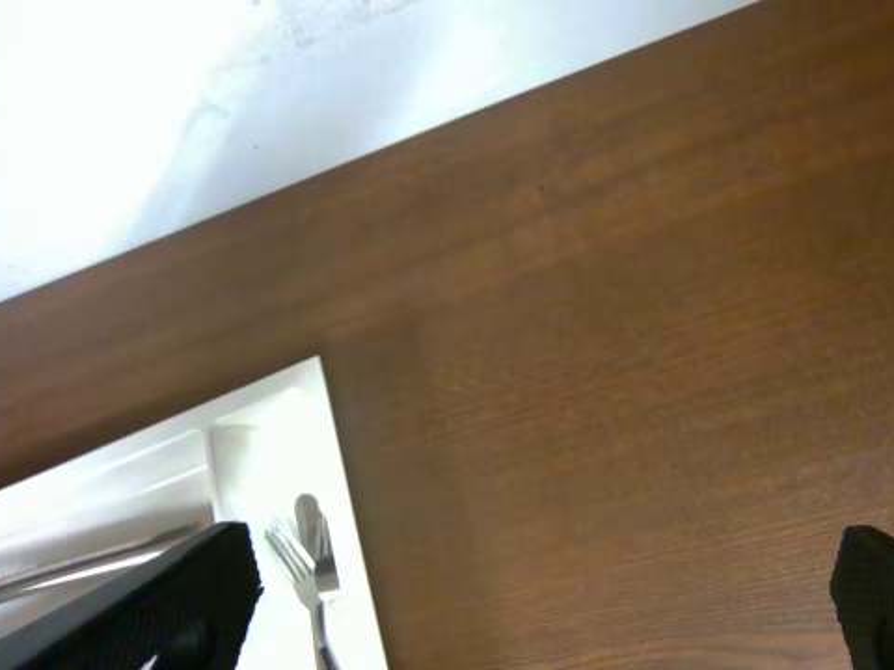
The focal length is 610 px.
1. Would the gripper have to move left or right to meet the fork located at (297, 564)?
left
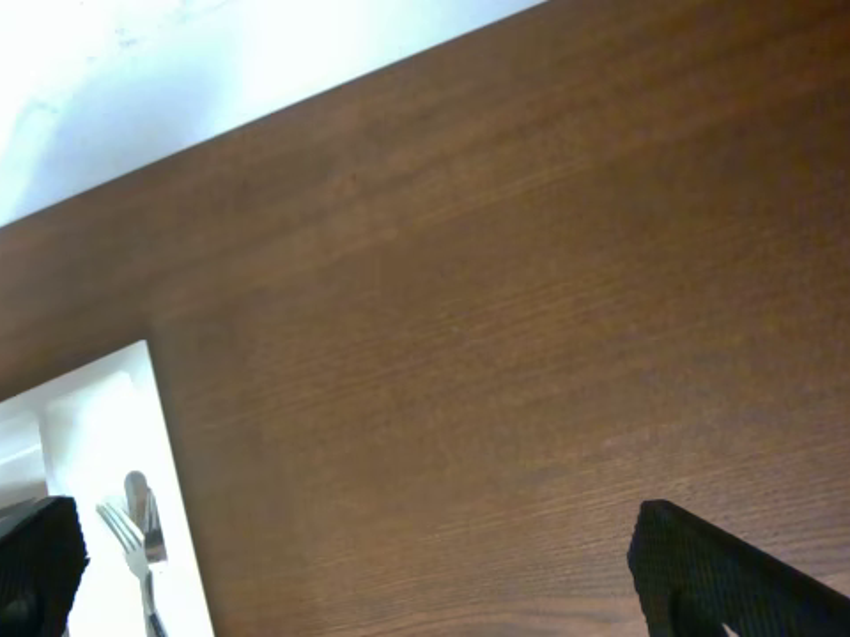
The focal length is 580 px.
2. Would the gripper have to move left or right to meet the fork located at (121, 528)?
left
